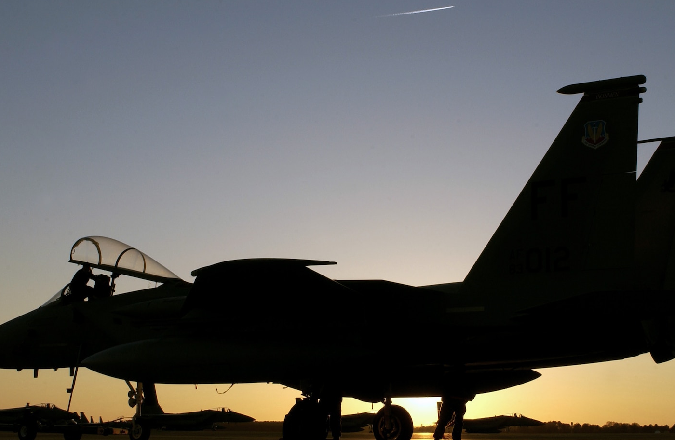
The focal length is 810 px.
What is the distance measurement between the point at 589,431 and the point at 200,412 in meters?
30.9

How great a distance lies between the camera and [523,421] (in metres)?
36.2

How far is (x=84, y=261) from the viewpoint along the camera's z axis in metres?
13.5

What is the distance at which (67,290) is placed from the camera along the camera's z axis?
13964mm

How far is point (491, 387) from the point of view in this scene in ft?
43.9

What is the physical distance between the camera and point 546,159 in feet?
32.5

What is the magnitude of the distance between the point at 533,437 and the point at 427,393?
1580 cm

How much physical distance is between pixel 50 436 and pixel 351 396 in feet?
48.9

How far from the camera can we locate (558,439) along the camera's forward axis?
2428 centimetres

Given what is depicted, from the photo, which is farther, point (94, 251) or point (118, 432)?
point (118, 432)

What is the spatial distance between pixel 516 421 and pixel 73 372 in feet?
81.9

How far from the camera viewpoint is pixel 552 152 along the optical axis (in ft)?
32.4

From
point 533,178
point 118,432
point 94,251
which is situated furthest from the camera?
point 118,432

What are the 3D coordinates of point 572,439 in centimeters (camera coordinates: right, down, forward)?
(693, 647, 2397)

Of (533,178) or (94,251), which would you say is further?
(94,251)

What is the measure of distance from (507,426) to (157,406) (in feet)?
76.7

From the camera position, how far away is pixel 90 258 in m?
13.5

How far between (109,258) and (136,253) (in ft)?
1.45

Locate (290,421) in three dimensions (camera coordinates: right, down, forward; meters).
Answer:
(-0.68, 2.88, 11.73)

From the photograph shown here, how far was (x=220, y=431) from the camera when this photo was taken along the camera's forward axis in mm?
37462

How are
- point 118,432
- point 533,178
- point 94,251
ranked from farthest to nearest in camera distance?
point 118,432 > point 94,251 > point 533,178

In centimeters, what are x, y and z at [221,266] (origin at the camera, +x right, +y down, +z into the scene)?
(-140, 55, 981)
